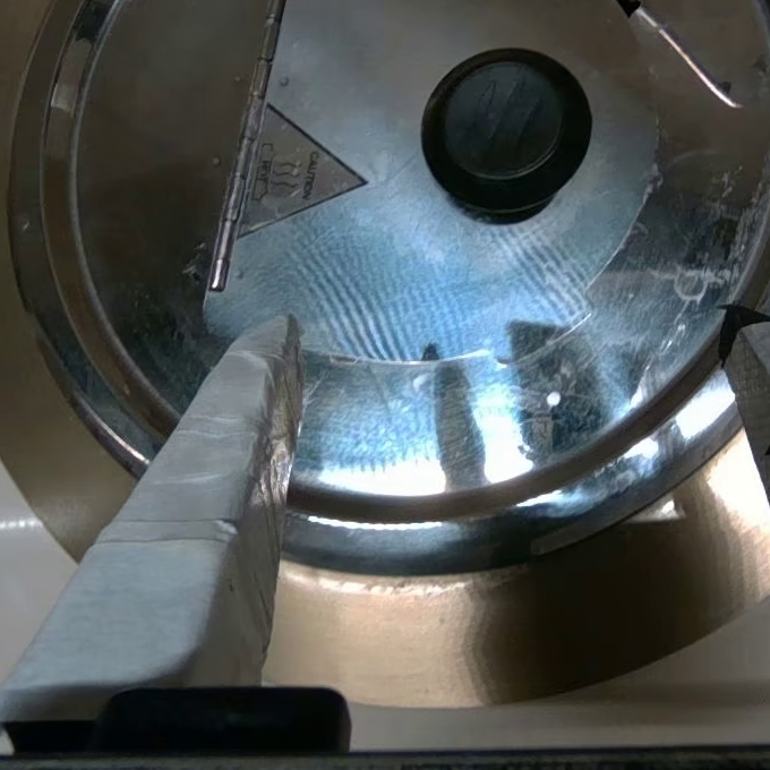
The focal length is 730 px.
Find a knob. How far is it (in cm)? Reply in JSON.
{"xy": [506, 130], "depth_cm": 18.7}
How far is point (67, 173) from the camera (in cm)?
22.0
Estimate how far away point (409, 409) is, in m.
0.20
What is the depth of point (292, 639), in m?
0.20
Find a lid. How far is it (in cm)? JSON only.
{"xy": [411, 261], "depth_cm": 20.3}
